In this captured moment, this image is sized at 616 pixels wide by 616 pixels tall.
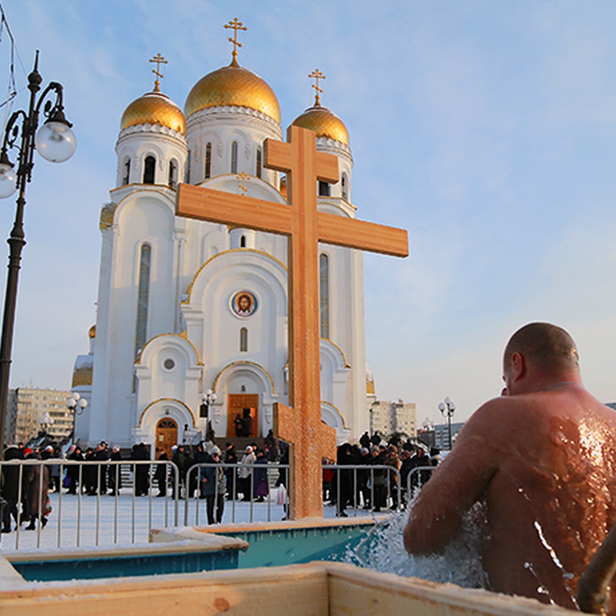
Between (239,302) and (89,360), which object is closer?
(239,302)

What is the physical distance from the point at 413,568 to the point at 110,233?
30.1m

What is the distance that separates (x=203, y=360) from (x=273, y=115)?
48.0 feet

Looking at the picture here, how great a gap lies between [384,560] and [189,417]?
22862 mm

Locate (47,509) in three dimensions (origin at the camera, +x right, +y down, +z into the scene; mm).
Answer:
(-4603, 3570, 11075)

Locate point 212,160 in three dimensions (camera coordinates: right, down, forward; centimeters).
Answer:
(-495, -764, 3245)

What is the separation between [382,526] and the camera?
167 inches

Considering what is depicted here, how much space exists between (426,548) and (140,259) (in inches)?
1121

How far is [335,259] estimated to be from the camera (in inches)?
1210

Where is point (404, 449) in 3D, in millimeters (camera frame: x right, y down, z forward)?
(2907, 4261, 18851)

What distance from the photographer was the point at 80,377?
34142 millimetres

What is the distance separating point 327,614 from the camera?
5.55ft

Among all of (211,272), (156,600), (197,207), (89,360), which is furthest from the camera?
(89,360)

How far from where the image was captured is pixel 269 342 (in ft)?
92.0

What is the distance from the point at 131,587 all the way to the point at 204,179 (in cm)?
3159

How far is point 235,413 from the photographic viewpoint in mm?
26595

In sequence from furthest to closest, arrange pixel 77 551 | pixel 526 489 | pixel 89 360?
pixel 89 360 → pixel 77 551 → pixel 526 489

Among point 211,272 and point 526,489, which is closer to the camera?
point 526,489

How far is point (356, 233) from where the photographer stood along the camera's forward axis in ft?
16.4

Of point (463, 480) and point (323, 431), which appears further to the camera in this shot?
point (323, 431)

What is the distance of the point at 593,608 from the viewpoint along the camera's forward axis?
52.7 inches

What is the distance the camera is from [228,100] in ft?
107

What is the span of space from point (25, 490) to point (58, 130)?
7.01m
